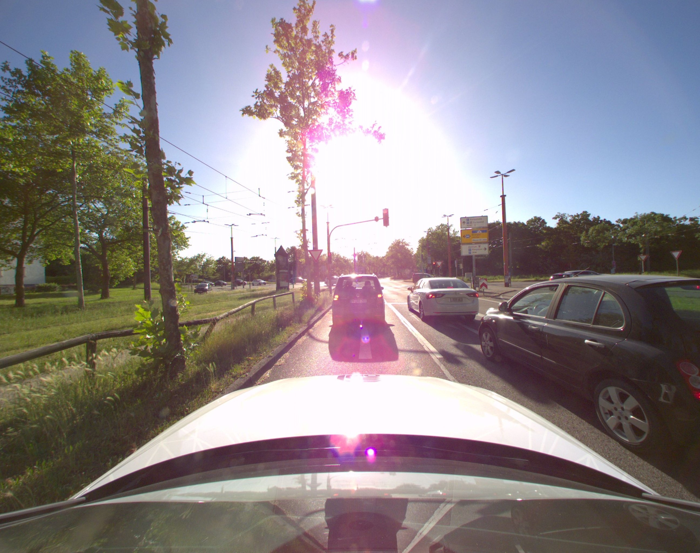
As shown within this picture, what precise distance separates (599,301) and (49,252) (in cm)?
4521

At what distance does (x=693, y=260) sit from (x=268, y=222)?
257 feet

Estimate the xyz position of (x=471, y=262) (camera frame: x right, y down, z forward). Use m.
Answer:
(30.29, -3.16, 67.88)

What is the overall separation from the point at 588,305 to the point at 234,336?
5.80 metres

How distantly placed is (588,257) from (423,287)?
6960 centimetres

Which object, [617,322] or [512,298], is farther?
[512,298]

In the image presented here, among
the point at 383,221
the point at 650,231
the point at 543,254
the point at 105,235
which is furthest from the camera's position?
the point at 543,254

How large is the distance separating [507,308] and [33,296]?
150ft

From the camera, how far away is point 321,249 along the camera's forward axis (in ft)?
48.3

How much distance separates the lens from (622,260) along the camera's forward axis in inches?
2194

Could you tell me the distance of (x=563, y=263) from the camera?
197 ft

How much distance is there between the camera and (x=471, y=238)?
22138mm

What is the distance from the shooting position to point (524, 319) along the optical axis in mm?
3816

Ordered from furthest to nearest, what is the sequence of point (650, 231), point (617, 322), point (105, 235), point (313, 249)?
point (650, 231) > point (105, 235) > point (313, 249) > point (617, 322)

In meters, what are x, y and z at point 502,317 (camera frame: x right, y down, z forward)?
(2.41, 0.69, 4.27)

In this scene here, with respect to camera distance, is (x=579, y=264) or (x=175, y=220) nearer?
(x=175, y=220)

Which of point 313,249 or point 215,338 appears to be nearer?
point 215,338

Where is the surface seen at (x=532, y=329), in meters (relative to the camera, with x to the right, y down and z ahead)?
(2.39, 0.72, 3.53)

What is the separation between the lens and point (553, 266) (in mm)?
60483

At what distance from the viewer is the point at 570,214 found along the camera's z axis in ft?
204

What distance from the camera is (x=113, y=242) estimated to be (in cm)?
3063

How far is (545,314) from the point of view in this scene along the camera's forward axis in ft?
11.3

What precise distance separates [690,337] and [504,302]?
222 centimetres
